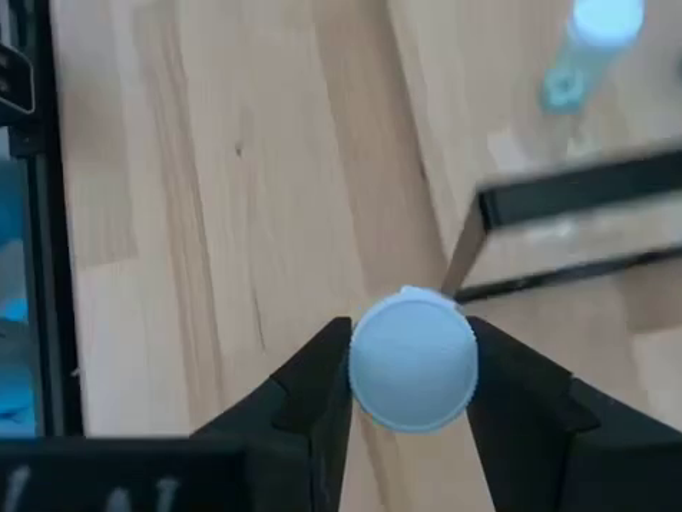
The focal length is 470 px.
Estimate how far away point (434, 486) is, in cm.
25.5
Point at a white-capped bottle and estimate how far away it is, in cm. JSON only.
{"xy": [413, 360], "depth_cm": 8.7}
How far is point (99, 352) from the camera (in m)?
0.29
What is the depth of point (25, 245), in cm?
30.9
